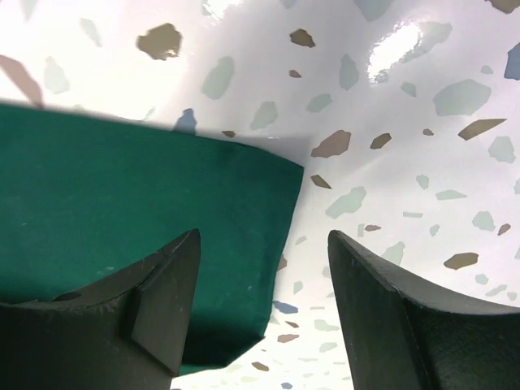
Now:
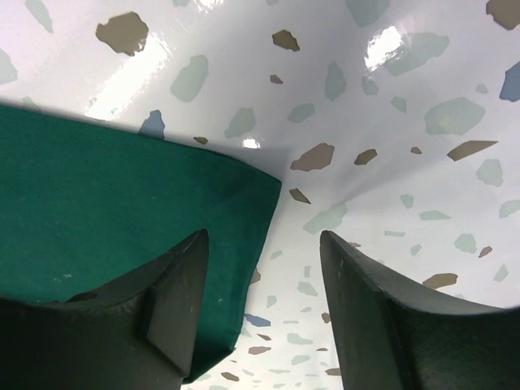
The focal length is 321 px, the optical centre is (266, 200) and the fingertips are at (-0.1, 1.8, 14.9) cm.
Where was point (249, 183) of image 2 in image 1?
[274, 172]
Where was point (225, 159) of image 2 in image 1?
[251, 150]
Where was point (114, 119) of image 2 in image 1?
[152, 119]
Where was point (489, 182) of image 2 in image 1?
[501, 159]
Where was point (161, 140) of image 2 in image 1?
[193, 135]
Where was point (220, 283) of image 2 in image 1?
[249, 270]
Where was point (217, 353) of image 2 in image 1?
[245, 342]
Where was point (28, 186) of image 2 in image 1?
[77, 184]
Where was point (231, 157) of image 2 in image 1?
[257, 147]
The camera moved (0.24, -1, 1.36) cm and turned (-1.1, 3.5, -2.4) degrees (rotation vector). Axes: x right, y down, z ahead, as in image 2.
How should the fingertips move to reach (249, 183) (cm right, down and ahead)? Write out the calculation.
In image 1: (274, 172)
Lens distortion: small
Corrected for the turn = (274, 172) rotated by (1.1, -3.5, 2.4) degrees = (256, 166)
Shift in y = 166 - 183 = -17 px
Pixels from centre = 166 - 200 = -34 px
Depth = (focal length * move down - pixels from centre * move ahead) / shift = (321 * (-1) - (-34) * 1.36) / (-17) = (-321 - (-46.24)) / (-17) = -274.76 / (-17) = 16.2 cm
Right of the camera = (x - centre x) * depth / focal length = (249 - 266) * 16.2 / 321 = -0.9 cm
Down from the camera = (y - centre y) * depth / focal length = (183 - 200) * 16.2 / 321 = -0.9 cm
From the fingertips = (right, down, depth) - fingertips = (-0.9, -0.9, 16.2) - (-0.1, 1.8, 14.9) = (-0.8, -2.7, 1.3) cm
Is that point where the fingertips would close? no
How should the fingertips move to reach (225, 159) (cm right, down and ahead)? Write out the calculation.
In image 1: (251, 150)
Lens distortion: small
Corrected for the turn = (251, 150) rotated by (1.1, -3.5, 2.4) degrees = (233, 142)
Shift in y = 142 - 159 = -17 px
Pixels from centre = 142 - 200 = -58 px
Depth = (focal length * move down - pixels from centre * move ahead) / shift = (321 * (-1) - (-58) * 1.36) / (-17) = (-321 - (-78.88)) / (-17) = -242.12 / (-17) = 14.2 cm
Right of the camera = (x - centre x) * depth / focal length = (225 - 266) * 14.2 / 321 = -1.8 cm
Down from the camera = (y - centre y) * depth / focal length = (159 - 200) * 14.2 / 321 = -1.8 cm
From the fingertips = (right, down, depth) - fingertips = (-1.8, -1.8, 14.2) - (-0.1, 1.8, 14.9) = (-1.7, -3.6, -0.7) cm
Is that point where the fingertips would close? no
